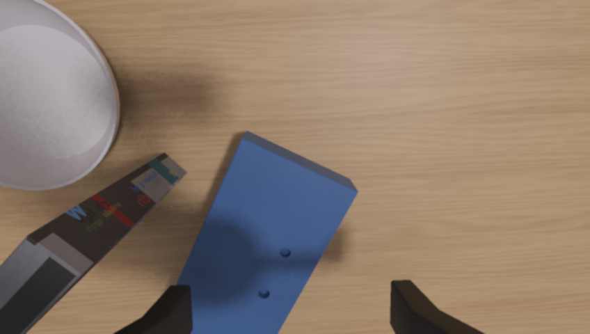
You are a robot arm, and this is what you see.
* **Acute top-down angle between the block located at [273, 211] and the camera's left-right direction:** 64°
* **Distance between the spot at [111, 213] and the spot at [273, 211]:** 8.2cm
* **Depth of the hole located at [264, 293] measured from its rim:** 0.5cm
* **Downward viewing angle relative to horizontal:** 74°
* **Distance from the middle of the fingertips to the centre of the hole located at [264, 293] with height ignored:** 2.8cm
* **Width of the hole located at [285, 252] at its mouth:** 0.6cm
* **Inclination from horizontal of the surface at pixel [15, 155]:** 50°
